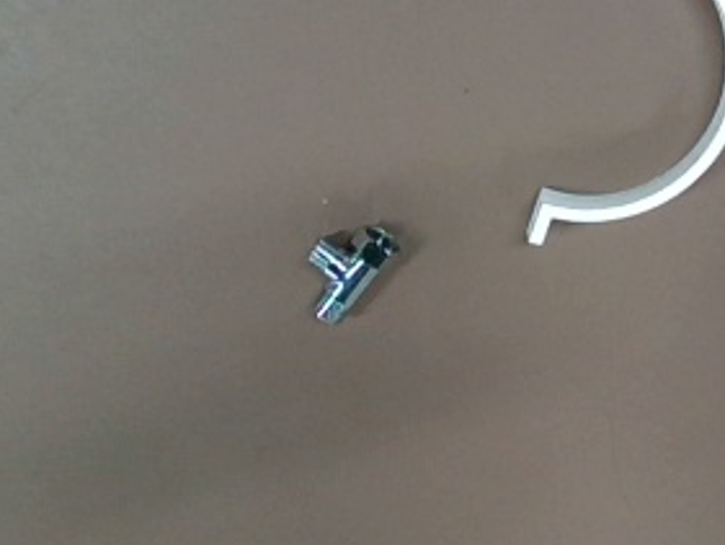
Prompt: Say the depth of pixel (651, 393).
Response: 55.9 cm

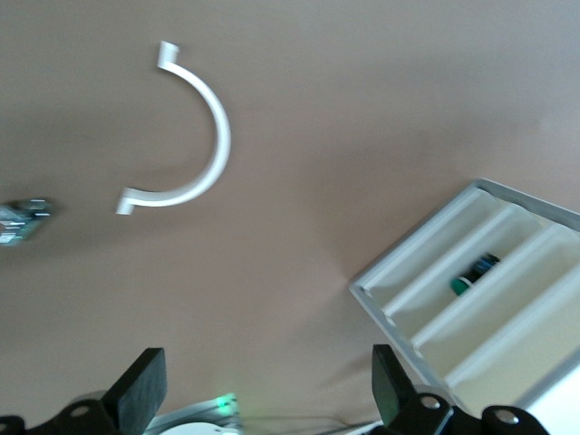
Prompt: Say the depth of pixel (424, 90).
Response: 47.7 cm

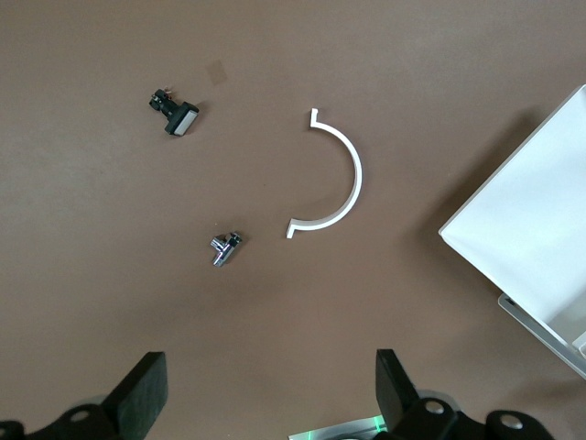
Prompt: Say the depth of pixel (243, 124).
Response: 52.1 cm

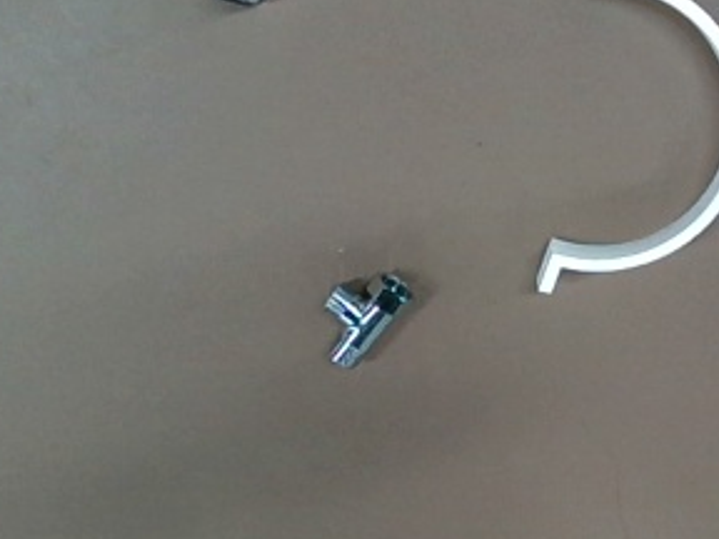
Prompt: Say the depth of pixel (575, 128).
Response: 51.6 cm

